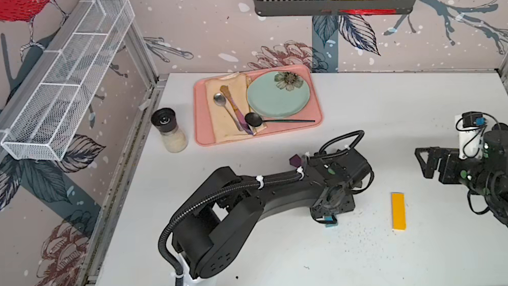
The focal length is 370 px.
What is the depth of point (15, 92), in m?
0.707
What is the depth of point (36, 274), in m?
0.762
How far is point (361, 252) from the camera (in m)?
0.866
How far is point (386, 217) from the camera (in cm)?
92.1
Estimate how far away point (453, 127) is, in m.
1.095
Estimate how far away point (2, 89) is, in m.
0.707
